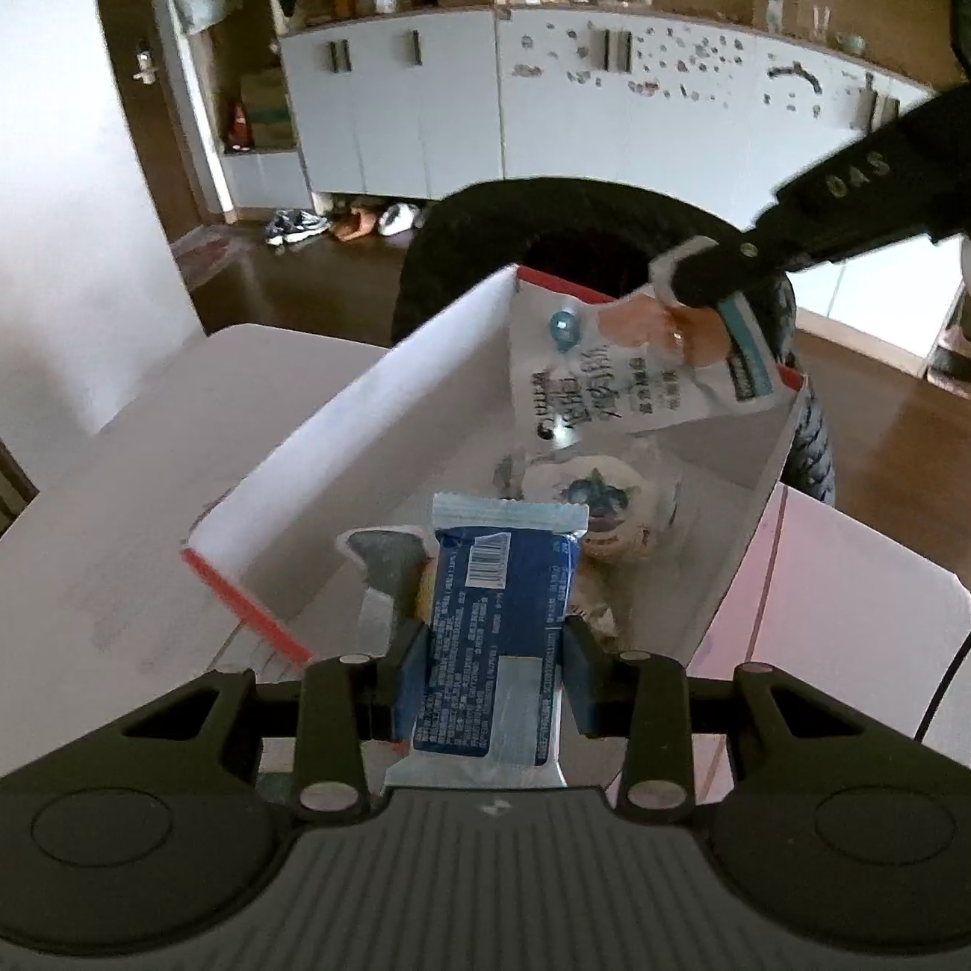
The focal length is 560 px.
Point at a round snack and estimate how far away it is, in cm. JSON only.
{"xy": [621, 500], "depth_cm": 28.2}
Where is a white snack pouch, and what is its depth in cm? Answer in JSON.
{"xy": [605, 369], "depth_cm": 21.0}
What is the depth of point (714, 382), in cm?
19.1
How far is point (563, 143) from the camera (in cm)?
159.6
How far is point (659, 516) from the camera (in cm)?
31.0
